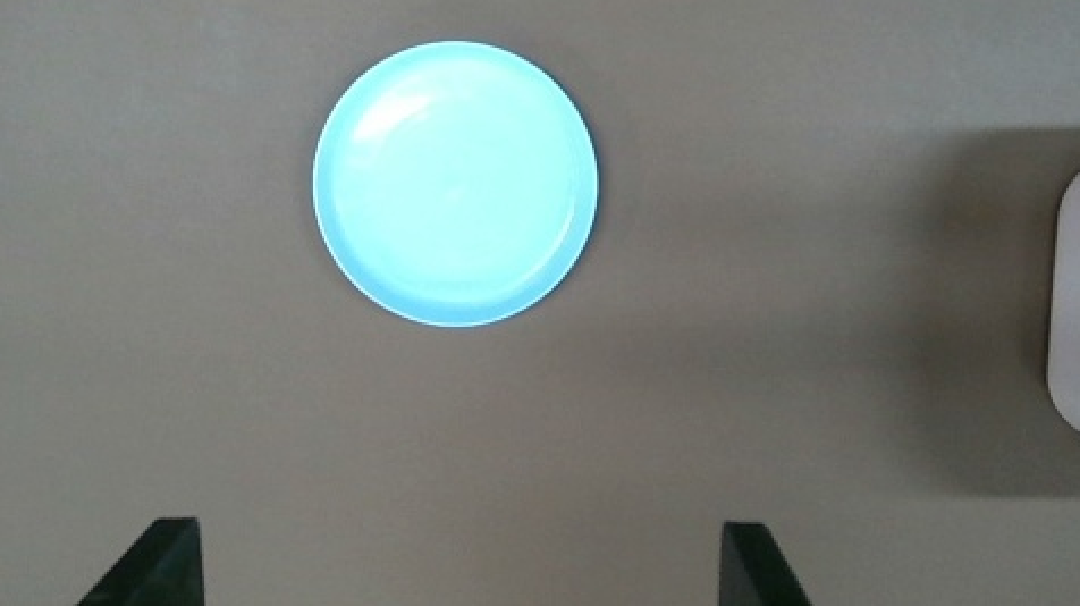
Input: How wide is the empty light blue plate, so I know how far to open the claw? A rough figure will do.
Output: roughly 7 inches
